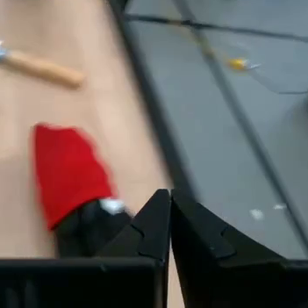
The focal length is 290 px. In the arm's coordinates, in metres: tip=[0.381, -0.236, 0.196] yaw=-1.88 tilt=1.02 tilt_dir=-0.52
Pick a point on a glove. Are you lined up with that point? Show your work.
Glove: pixel (69, 177)
Where the gripper would land, going straight down: (84, 288)
Error right in the picture: about -0.032 m
Error up in the picture: about 0.078 m
Picture right, in the arm's axes = (cos(yaw), sin(yaw)) = (cos(-1.88), sin(-1.88)) = (-0.304, -0.953)
Picture up, in the arm's axes = (-sin(yaw), cos(yaw)) = (0.953, -0.304)
Move = error right * picture right + error up * picture up = -0.032 * (-0.304, -0.953) + 0.078 * (0.953, -0.304) = (0.084, 0.007) m
Goal = tip + move = (0.381, -0.236) + (0.084, 0.007) = (0.465, -0.229) m
Length of the move = sqrt(0.084^2 + 0.007^2) = 0.084 m
Lined up (within 0.02 m)? 0.084 >= 0.02, so no
